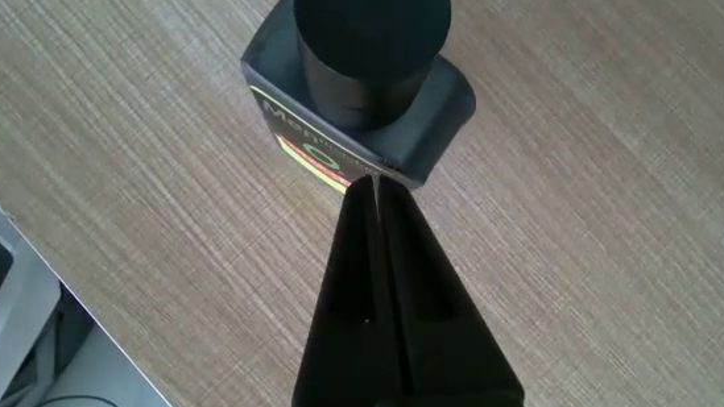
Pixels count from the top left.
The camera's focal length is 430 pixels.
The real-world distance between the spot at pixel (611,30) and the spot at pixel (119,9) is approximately 25 centimeters.
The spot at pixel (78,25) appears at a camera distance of 21 centimeters.
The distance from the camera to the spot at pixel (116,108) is 21 centimeters.
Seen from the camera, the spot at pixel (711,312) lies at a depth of 23 centimeters.
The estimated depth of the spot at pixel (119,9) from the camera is 21 centimeters.
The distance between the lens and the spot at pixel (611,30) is 23 centimeters.
